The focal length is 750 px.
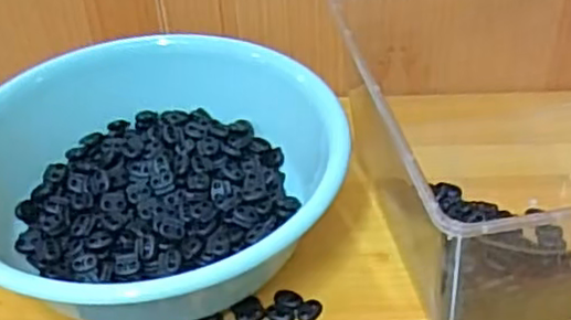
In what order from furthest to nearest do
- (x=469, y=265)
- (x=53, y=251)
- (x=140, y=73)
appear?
(x=140, y=73), (x=53, y=251), (x=469, y=265)

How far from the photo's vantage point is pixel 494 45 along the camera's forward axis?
2.266 ft

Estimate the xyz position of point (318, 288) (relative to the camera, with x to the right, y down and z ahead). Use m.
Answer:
(0.025, 0.097, 0.558)

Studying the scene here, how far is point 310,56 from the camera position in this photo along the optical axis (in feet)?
2.264

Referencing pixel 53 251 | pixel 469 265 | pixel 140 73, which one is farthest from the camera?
pixel 140 73

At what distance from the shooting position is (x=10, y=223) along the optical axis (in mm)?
583

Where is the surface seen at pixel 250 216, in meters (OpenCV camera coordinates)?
(-0.028, 0.045, 0.585)

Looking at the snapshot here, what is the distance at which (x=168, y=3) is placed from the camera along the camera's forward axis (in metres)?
0.664

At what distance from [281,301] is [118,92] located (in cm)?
23.0

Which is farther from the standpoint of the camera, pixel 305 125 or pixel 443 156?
pixel 443 156

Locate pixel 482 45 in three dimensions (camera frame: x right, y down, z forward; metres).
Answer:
(0.182, -0.106, 0.692)

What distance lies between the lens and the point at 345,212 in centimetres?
61.0

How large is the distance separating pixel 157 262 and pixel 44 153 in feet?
0.458

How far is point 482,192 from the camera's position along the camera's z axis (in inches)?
24.82

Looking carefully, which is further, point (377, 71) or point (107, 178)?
point (377, 71)

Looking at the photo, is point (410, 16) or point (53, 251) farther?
point (410, 16)

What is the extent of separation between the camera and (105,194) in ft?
1.957

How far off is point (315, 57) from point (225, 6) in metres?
0.093

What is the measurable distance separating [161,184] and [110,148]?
0.211ft

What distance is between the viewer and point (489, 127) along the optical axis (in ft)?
2.274

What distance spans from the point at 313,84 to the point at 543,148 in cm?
23.9

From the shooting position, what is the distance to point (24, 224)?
1.946 feet

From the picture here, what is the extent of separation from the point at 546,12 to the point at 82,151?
1.385 feet
